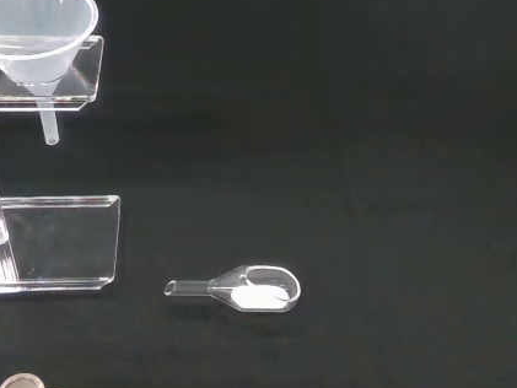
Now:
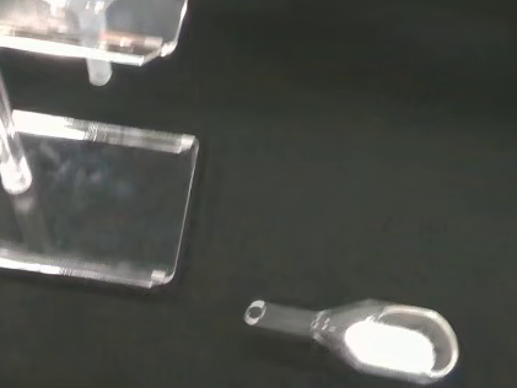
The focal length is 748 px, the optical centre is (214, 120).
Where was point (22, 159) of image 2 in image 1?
[2, 220]
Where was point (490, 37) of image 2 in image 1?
[311, 112]
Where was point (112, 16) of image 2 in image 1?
[56, 92]
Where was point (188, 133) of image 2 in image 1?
[113, 194]
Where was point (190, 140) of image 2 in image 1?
[115, 197]
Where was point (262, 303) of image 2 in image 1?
[174, 281]
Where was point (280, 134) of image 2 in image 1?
[177, 187]
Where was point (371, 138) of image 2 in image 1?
[238, 181]
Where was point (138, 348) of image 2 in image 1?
[94, 324]
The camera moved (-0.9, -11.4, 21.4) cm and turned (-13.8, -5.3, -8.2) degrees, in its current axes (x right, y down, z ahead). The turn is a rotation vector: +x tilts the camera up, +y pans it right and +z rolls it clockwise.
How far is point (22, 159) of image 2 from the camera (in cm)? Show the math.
Match in image 1: (2, 220)
Lens distortion: small
With the camera's turn undone = (2, 220) rotated by (13.8, 5.3, 8.2) degrees = (76, 13)
Disparity in y = 13 - 159 = -146 px
Pixels from centre = 13 - 120 = -107 px
Depth = (focal length * move down - pixels from centre * move ahead) / disparity = (748 * (-11.4) - (-107) * 21.4) / (-146) = (-8527.2 - (-2289.8)) / (-146) = -6237.4 / (-146) = 42.7 cm
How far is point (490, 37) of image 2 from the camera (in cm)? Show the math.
Match in image 1: (311, 112)
Lens distortion: small
With the camera's turn undone = (311, 112) rotated by (13.8, 5.3, 8.2) degrees = (400, -53)
Disparity in x = 400 - 490 = -90 px
Pixels from centre = 400 - 214 = 186 px
Depth = (focal length * move right - pixels from centre * move ahead) / disparity = (748 * (-0.9) - 186 * 21.4) / (-90) = (-673.2 - 3980.4) / (-90) = -4653.6 / (-90) = 51.7 cm
